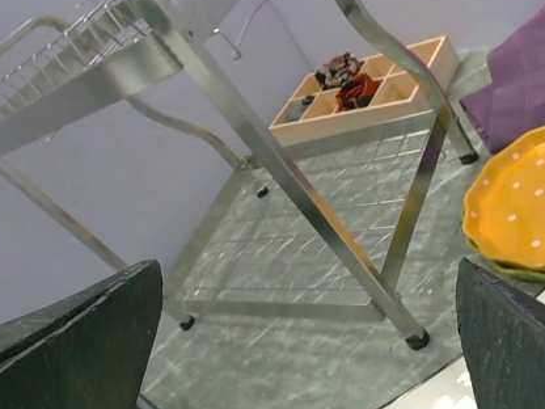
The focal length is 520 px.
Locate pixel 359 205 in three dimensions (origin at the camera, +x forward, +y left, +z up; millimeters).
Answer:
(714, -122, -1)

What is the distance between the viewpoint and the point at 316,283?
654 millimetres

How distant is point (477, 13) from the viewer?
774 millimetres

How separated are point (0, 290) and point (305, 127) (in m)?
0.54

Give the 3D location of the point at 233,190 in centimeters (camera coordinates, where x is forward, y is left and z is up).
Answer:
(86.1, 6.2, 2.2)

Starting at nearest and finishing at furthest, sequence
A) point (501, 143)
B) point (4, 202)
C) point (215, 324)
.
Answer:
point (501, 143), point (215, 324), point (4, 202)

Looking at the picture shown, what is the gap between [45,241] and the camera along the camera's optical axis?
2.775 feet

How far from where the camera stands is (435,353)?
47.7cm

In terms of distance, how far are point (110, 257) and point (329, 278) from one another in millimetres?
290

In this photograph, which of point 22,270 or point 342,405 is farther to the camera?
point 22,270

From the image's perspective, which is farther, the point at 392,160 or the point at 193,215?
the point at 193,215

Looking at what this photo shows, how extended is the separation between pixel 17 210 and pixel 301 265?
450 millimetres

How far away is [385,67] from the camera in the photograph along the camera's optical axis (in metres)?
0.87

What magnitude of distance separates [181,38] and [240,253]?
0.52 meters

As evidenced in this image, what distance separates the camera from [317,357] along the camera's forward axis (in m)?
0.57

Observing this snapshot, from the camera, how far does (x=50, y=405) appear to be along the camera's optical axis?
0.309 ft

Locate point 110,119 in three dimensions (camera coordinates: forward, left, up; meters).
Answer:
(0.894, 0.269, 0.141)

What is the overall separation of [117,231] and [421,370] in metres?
0.60

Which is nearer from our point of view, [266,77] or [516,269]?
[516,269]

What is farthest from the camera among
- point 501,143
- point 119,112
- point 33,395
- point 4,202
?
point 119,112

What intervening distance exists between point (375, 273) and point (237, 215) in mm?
487

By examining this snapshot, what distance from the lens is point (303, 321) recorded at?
0.62 m

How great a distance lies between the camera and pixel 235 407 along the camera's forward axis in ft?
1.95
